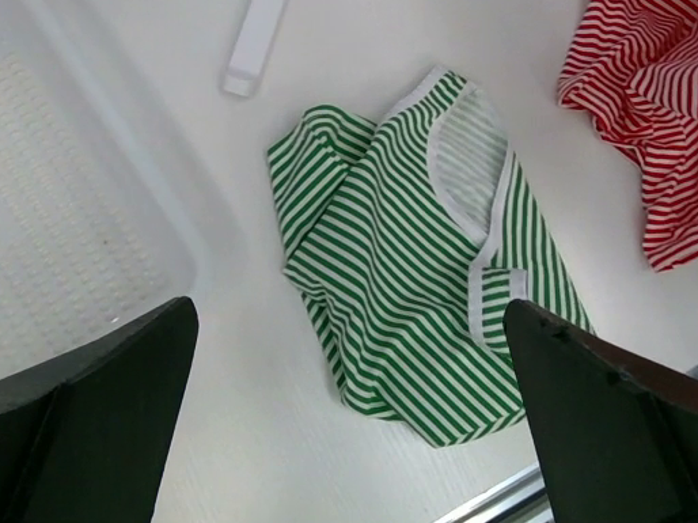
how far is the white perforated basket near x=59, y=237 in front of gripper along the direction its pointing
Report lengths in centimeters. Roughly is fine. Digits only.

21

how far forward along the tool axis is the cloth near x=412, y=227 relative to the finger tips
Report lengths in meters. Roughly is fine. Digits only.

0.23

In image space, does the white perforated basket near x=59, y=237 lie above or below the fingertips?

above

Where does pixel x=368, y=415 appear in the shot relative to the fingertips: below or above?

below

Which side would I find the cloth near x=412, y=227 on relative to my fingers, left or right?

right

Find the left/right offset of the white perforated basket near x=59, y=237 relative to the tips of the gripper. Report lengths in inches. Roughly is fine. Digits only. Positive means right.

-10

